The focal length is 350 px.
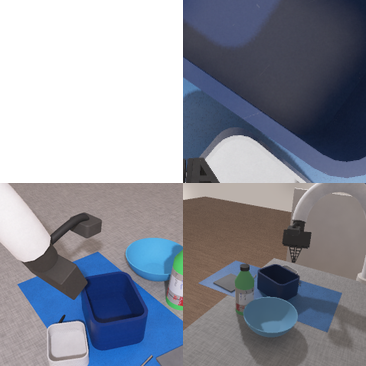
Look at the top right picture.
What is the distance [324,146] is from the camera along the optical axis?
0.661ft

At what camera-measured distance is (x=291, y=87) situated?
238 millimetres

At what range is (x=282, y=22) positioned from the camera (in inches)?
9.28

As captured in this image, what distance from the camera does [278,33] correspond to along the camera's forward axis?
23.6cm

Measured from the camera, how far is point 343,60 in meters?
0.24

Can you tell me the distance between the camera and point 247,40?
0.23m

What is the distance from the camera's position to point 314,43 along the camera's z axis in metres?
0.24

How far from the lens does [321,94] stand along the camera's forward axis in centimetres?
24.2

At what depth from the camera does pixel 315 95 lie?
0.791ft
